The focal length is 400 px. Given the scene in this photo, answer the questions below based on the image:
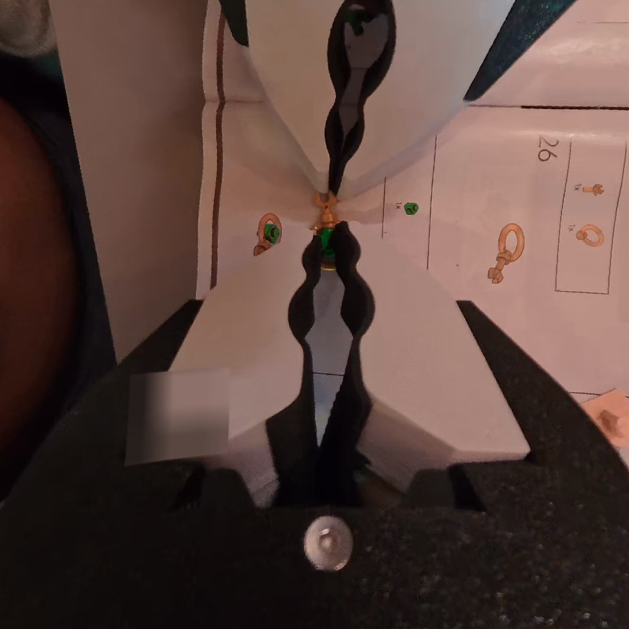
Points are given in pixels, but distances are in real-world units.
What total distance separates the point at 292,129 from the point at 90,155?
92 mm

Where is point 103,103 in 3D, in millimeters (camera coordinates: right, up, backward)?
(-82, 84, -151)

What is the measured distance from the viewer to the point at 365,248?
0.365 feet

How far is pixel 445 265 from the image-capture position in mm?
144

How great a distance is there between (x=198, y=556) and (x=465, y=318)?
66 millimetres

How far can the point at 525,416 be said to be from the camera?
7.0cm

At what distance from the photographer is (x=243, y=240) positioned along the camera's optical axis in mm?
152

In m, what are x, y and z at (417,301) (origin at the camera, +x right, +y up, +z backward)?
(0.024, 0.004, -0.094)

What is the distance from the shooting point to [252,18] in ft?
0.292

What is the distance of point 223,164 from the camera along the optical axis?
0.149 metres

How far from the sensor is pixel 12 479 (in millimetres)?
243

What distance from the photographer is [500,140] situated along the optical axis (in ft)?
0.443

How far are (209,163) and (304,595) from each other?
0.458ft

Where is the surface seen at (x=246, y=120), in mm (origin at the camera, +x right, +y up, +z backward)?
(-25, 75, -145)

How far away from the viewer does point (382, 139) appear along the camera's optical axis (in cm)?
10.9
